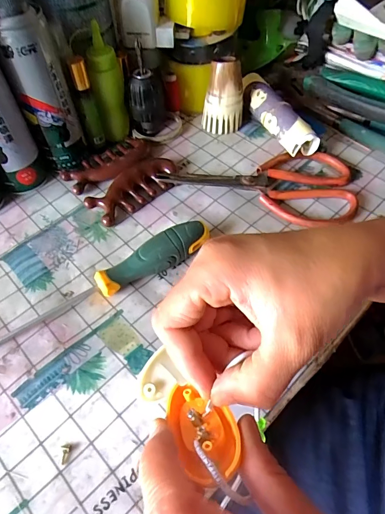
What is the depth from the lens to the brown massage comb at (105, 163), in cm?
39.6
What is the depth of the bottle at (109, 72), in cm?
38.8
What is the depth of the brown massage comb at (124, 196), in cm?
37.4
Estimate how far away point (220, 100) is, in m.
0.397
